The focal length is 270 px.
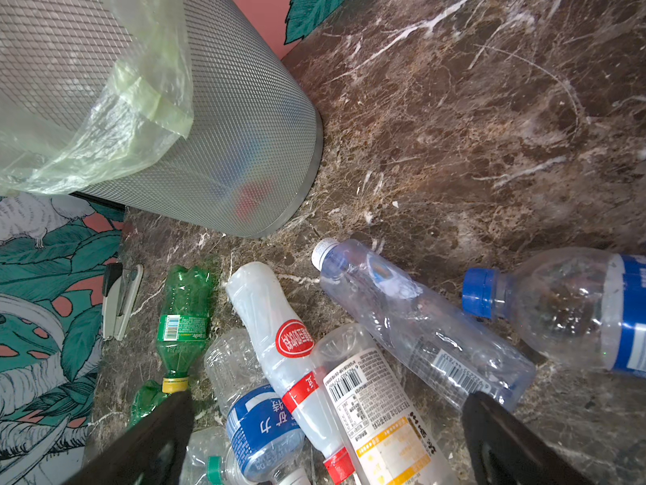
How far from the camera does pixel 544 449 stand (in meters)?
0.066

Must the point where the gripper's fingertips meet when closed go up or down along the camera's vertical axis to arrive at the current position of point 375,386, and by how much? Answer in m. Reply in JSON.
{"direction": "down", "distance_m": 0.043}

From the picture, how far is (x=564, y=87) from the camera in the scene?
0.211 meters

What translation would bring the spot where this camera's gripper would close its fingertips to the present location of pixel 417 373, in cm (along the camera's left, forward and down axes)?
(-6.3, 8.5, 2.8)

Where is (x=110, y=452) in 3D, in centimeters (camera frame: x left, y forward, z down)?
(5.2, 6.5, 4.8)

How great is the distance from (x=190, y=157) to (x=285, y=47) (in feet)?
1.187

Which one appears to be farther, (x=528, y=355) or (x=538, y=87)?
(x=538, y=87)

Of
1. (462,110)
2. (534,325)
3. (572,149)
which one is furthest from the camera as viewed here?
(462,110)

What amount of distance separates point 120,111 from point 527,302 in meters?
0.277

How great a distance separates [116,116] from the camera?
18.8cm

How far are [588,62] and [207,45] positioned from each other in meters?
0.290

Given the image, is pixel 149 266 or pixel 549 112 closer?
pixel 549 112

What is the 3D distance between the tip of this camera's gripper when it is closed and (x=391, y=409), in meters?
0.114

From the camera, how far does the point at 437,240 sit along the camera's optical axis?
0.239 meters

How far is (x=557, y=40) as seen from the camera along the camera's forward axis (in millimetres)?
223

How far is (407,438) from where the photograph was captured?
0.172m

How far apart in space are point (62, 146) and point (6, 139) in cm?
2.4

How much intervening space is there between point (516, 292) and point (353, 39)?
14.29 inches

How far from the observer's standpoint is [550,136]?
0.208 m

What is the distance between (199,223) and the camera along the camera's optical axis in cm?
33.8

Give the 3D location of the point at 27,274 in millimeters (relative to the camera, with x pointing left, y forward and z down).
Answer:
(668, 618, 68)

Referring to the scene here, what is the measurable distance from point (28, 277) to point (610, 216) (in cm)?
96.6

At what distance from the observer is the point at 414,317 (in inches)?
7.17

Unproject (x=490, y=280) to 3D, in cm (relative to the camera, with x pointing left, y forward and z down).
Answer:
(-10.5, 16.8, 2.3)

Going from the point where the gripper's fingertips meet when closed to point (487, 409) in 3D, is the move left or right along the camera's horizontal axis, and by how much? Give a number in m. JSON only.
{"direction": "right", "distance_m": 0.049}

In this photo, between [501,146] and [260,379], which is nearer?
[501,146]

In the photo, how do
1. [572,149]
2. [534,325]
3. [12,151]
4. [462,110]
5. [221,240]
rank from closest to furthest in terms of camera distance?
[534,325], [12,151], [572,149], [462,110], [221,240]
